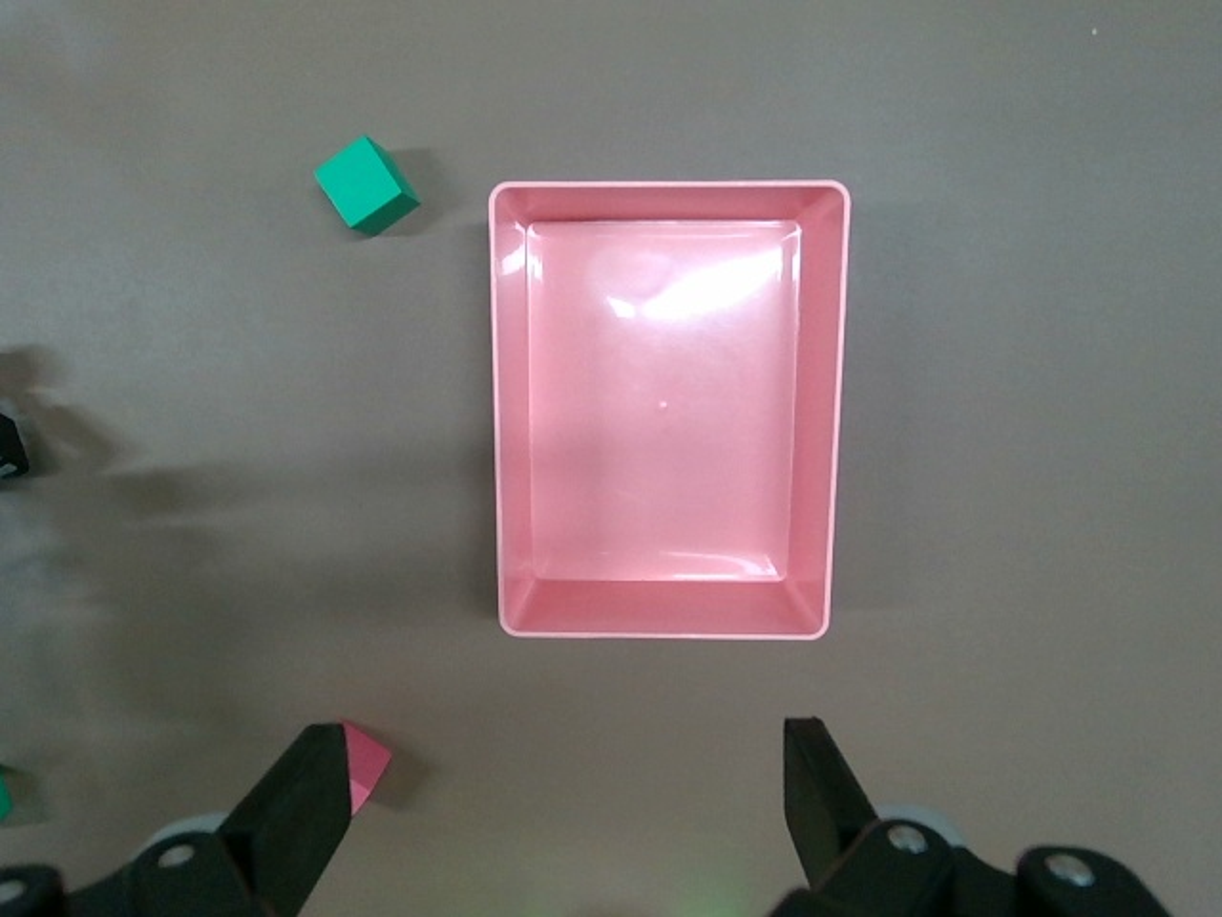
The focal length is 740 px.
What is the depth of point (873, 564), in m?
0.63
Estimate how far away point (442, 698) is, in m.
0.66
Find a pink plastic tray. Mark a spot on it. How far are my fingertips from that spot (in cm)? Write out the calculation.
Where the fingertips would meet: at (566, 730), depth: about 16.4 cm
Pink plastic tray: at (669, 316), depth: about 59.8 cm
Forward = object depth - fingertip depth = 59.8 - 16.4 = 43.4 cm
Right of the fingertips: about 5.5 cm
Down from the fingertips: about -17.8 cm
Straight-line distance = sqrt(forward^2 + right^2 + down^2) = sqrt(43.4^2 + 5.5^2 + (-17.8)^2) = 47.2 cm
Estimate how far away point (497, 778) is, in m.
0.67
